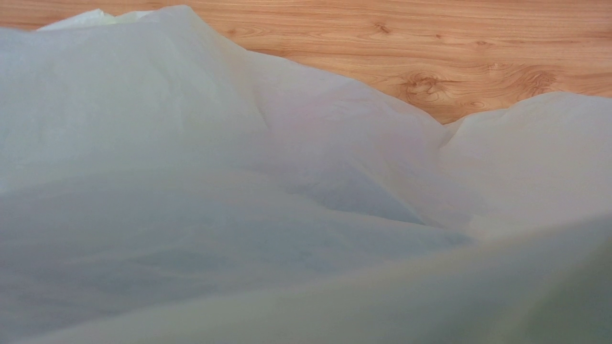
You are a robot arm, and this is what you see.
**Is the point at (252, 48) less than 0.1 m out from the lens? Format: JSON**
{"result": false}

**The point at (432, 22) and the point at (171, 108): which one is nearer to the camera? Format: JSON**
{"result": "point at (171, 108)"}

**distance from camera to the point at (564, 73)? Report lengths in m. Format: JSON**
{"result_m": 0.306}

**how far away is the point at (398, 26) from the point at (252, 48)
Report lengths in m. Format: JSON**
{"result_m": 0.147}

**What is the distance between the camera and the point at (398, 26)? Report lengths in m. Format: JSON**
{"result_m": 0.308}

